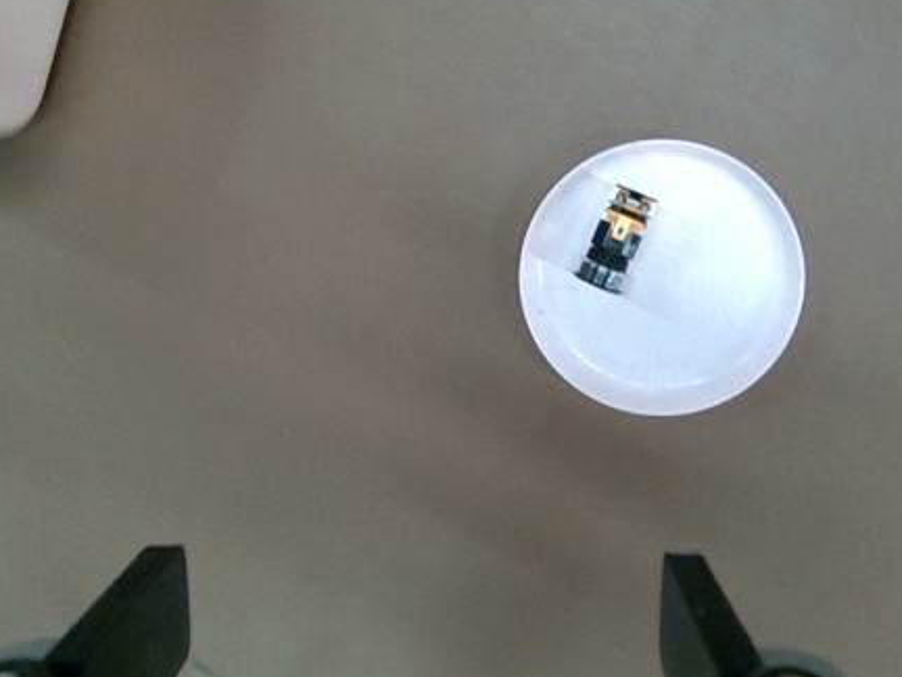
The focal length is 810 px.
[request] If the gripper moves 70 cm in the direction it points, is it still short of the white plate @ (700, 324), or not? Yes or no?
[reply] No
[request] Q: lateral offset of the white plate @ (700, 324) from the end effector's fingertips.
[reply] Right: 16.0 cm
